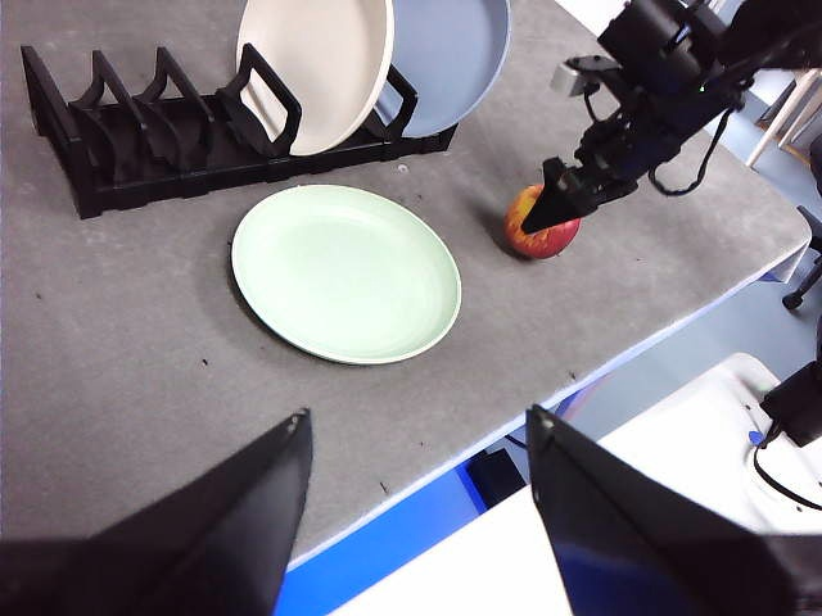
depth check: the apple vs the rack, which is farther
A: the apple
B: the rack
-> A: the apple
